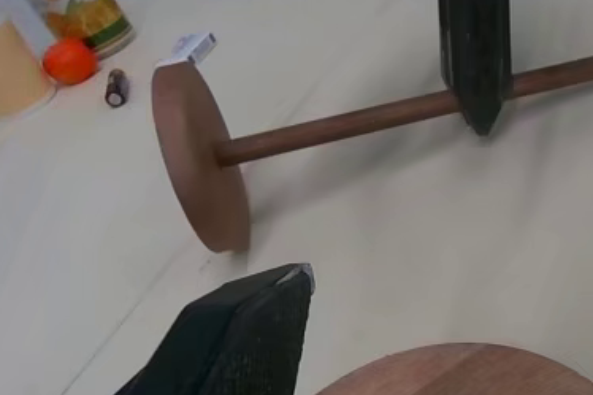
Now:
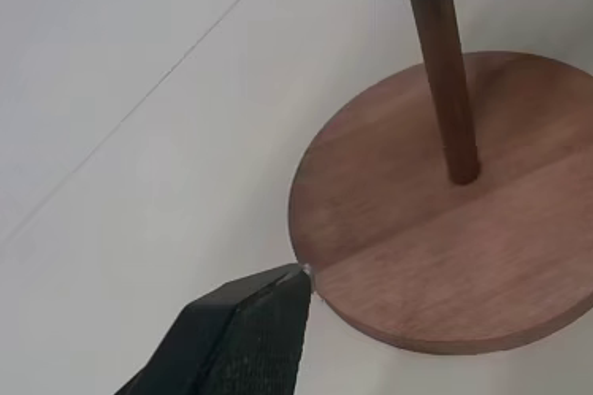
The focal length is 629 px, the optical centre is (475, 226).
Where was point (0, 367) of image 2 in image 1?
out of view
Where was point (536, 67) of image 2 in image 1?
[505, 363]
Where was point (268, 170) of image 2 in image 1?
out of view
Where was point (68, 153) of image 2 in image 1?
out of view
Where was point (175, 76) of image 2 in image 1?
out of view
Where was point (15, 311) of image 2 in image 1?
out of view
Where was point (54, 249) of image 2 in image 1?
out of view
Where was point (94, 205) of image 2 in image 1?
out of view
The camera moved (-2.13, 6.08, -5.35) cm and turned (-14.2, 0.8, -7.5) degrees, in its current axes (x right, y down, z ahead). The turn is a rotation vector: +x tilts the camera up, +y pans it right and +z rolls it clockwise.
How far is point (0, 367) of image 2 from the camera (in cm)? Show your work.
Match in image 1: out of view, so can't triangulate
Depth by eye: about 23.2 cm
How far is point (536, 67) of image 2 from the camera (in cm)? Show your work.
Match in image 1: (505, 363)
Lens distortion: small
Without the rotation = (505, 363) rotated by (14.2, -0.8, 7.5) degrees = (488, 207)
Disparity in y = 207 - 67 = 140 px
Pixels from centre = 207 - 226 = -19 px
Depth = (focal length * move down - pixels from centre * move ahead) / disparity = (629 * 6.08 - (-19) * (-5.35)) / 140 = (3824.32 - 101.65) / 140 = 3722.67 / 140 = 26.6 cm
